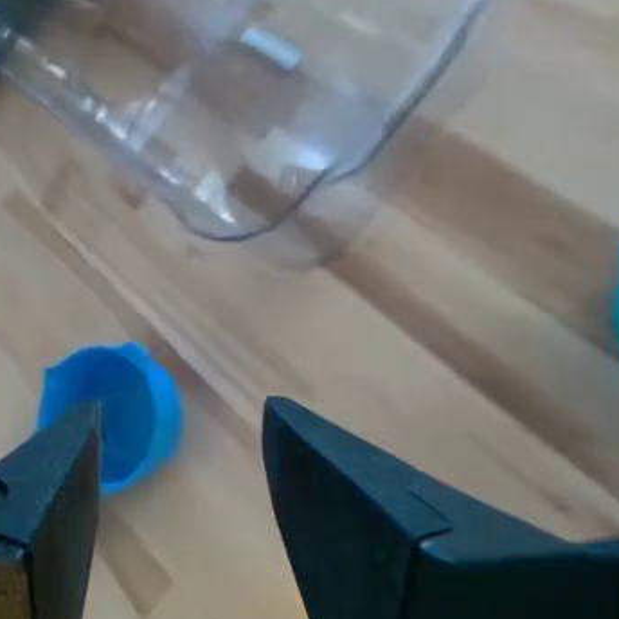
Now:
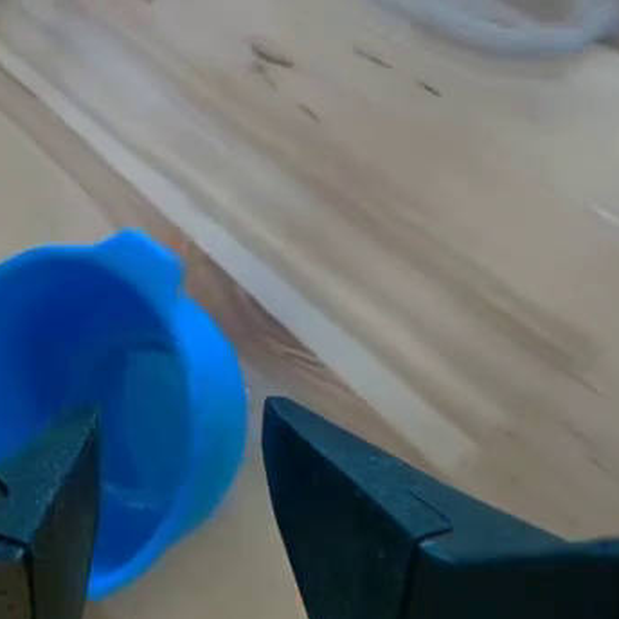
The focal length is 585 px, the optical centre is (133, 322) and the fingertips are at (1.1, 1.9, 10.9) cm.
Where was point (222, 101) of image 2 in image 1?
[173, 269]
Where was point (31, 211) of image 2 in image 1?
[79, 316]
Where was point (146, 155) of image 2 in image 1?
[137, 290]
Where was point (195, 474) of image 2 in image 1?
[158, 439]
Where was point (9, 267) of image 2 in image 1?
[85, 357]
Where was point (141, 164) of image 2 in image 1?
[135, 295]
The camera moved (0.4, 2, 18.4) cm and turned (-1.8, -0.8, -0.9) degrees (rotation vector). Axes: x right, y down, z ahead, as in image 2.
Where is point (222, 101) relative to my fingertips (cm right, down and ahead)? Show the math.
Match in image 1: (173, 269)
Lens distortion: small
With the camera's turn undone = (173, 269) rotated by (1.8, 0.8, 0.9) degrees = (182, 251)
Disparity in y = 251 - 101 = 150 px
Pixels from centre = 251 - 322 = -71 px
Depth = (focal length * move down - pixels from centre * move ahead) / disparity = (585 * 2 - (-71) * 18.4) / 150 = (1170 - (-1306.4)) / 150 = 2476.4 / 150 = 16.5 cm
Right of the camera = (x - centre x) * depth / focal length = (222 - 133) * 16.5 / 585 = 2.5 cm
Down from the camera = (y - centre y) * depth / focal length = (101 - 322) * 16.5 / 585 = -6.2 cm
From the fingertips = (right, down, depth) - fingertips = (2.5, -6.2, 16.5) - (1.1, 1.9, 10.9) = (1.4, -8.1, 5.6) cm
Between the fingers? no
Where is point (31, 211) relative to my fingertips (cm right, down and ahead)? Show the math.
Match in image 1: (79, 316)
Lens distortion: small
With the camera's turn undone = (79, 316) rotated by (1.8, 0.8, 0.9) degrees = (87, 297)
Disparity in y = 297 - 211 = 86 px
Pixels from centre = 297 - 322 = -25 px
Depth = (focal length * move down - pixels from centre * move ahead) / disparity = (585 * 2 - (-25) * 18.4) / 86 = (1170 - (-460)) / 86 = 1630 / 86 = 19.0 cm
Right of the camera = (x - centre x) * depth / focal length = (31 - 133) * 19.0 / 585 = -3.3 cm
Down from the camera = (y - centre y) * depth / focal length = (211 - 322) * 19.0 / 585 = -3.6 cm
From the fingertips = (right, down, depth) - fingertips = (-3.3, -3.6, 19.0) - (1.1, 1.9, 10.9) = (-4.4, -5.5, 8.1) cm
Between the fingers? no
